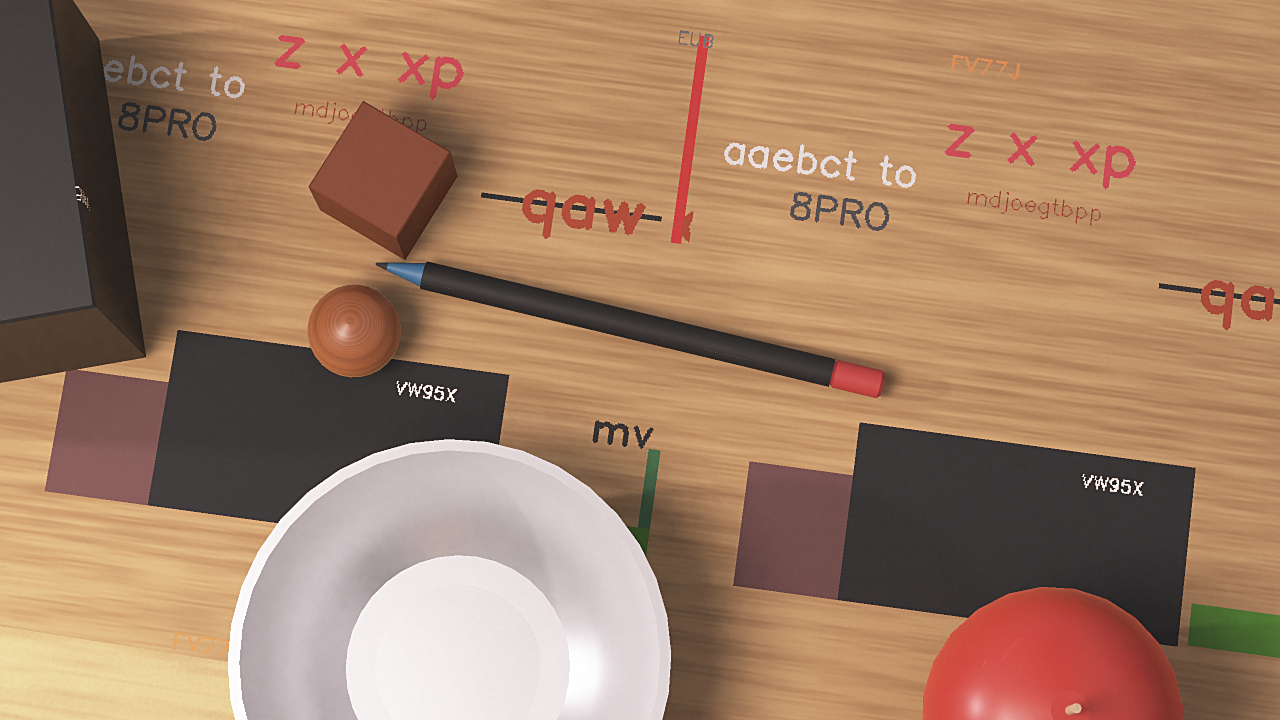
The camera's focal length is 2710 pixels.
Q: Estimate how far from the lens the ball near (354,330) is.
A: 142cm
B: 75cm
A: B
Q: Distance of the ball near (354,330) relative to the cube near (383,180)?
A: 10cm
B: 16cm
C: 7cm
D: 4cm
A: D
Q: Depth to the cube near (383,180), please.
A: 129cm
B: 75cm
A: B
Q: What distance is the pen near (641,327) from the camera at?
A: 44cm
B: 77cm
A: B
